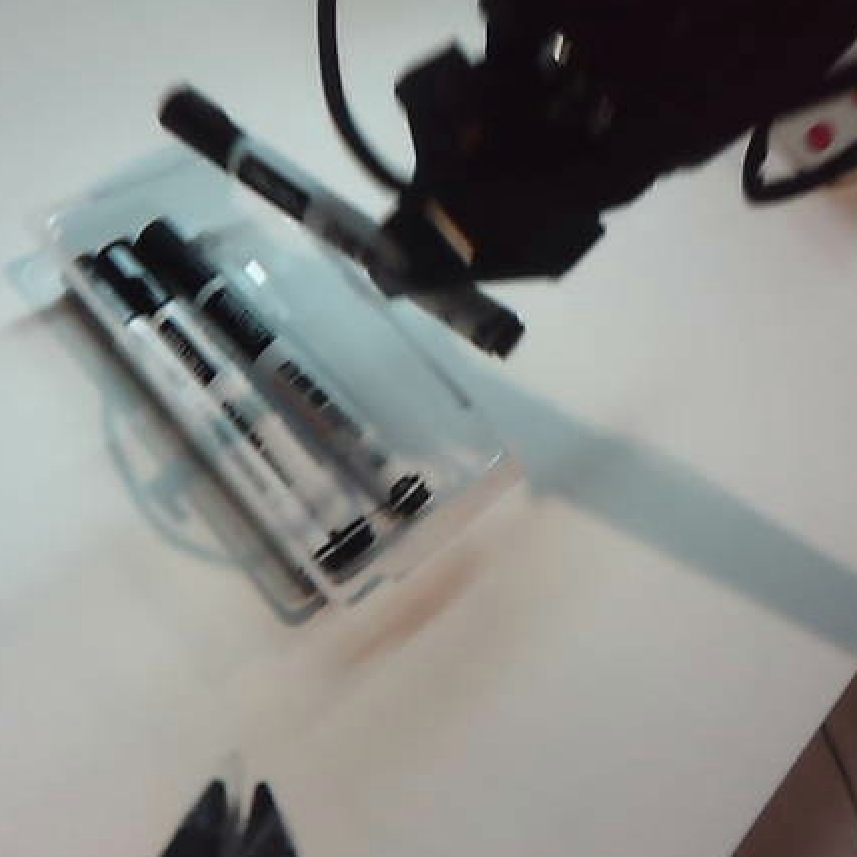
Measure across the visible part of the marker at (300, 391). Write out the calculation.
Real span: about 14.4 cm
Edges: (143, 230), (416, 510)
Apparent span = sqrt((416 - 143)^2 + (510 - 230)^2) = 391 px
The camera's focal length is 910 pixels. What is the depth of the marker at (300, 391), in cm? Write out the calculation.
Distance from the camera = focal length * real span / apparent span = 910 * 14.4 / 391 = 33.5 cm
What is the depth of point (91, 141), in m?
0.375
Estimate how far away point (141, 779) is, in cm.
26.3
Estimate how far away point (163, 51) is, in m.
0.416
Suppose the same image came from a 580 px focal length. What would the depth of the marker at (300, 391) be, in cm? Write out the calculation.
Distance from the camera = focal length * real span / apparent span = 580 * 14.4 / 391 = 21.4 cm
